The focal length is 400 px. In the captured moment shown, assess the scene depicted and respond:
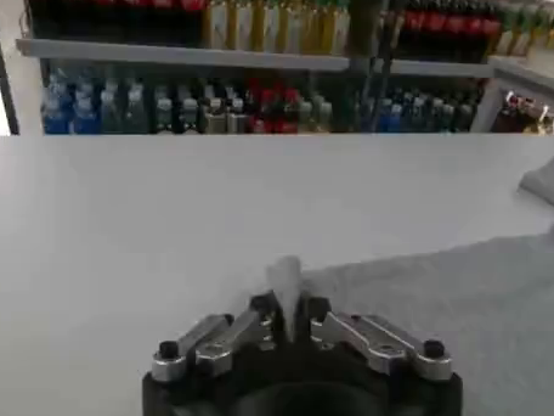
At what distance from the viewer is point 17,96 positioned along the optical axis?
95.6cm

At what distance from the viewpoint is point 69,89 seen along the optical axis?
101.7 centimetres

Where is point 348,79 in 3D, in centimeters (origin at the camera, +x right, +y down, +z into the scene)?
(21.8, -39.5, 124.2)

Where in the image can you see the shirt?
(519, 309)

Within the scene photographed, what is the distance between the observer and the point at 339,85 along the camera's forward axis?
4.157ft

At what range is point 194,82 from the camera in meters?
1.13

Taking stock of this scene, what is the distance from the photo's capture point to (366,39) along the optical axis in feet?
3.78

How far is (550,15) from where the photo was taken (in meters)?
1.14

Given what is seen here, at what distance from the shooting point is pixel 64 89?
100.9 cm

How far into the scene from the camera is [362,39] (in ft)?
3.81
